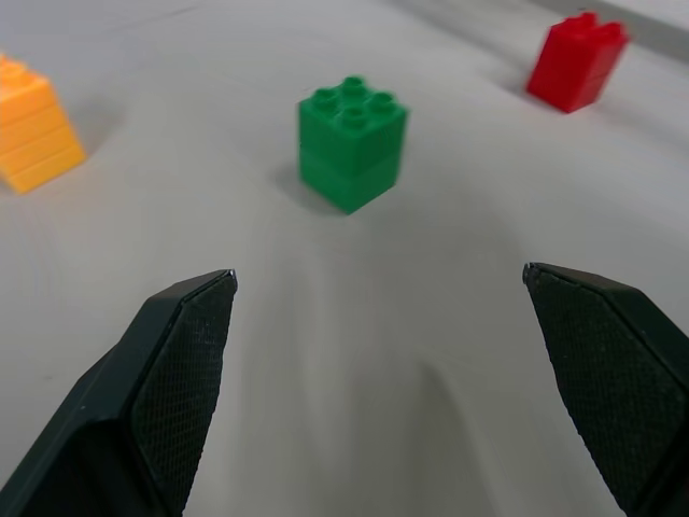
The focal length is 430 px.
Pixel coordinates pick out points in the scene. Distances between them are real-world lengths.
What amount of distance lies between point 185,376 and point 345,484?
0.06m

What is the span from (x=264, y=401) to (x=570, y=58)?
22.3 centimetres

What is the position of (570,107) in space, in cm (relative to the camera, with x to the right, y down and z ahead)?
(12.2, -8.2, 22.9)

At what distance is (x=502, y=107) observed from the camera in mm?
232

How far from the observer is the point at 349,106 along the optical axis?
15.3 centimetres

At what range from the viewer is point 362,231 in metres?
0.17

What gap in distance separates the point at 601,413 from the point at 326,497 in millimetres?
65

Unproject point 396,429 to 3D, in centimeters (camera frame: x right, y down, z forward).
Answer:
(1.4, 4.7, 11.5)

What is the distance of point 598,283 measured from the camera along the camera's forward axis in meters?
0.08

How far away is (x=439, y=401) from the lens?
12.0 cm

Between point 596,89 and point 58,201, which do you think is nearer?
point 58,201

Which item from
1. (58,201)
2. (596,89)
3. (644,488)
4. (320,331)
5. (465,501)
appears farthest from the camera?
(596,89)

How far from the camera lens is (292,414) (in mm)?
115

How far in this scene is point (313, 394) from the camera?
12.0 cm

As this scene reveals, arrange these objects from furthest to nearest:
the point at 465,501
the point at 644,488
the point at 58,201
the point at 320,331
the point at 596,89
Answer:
the point at 596,89, the point at 58,201, the point at 320,331, the point at 465,501, the point at 644,488

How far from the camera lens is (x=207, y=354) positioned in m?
0.08

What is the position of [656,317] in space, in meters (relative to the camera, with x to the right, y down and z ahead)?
(0.050, 0.010, 0.068)

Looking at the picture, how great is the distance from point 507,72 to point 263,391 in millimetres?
240

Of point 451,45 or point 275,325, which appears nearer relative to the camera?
point 275,325

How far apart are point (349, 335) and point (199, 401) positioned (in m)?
0.06

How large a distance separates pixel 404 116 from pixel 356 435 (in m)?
0.11

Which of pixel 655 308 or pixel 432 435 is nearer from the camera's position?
pixel 655 308

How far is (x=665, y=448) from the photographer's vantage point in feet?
0.19
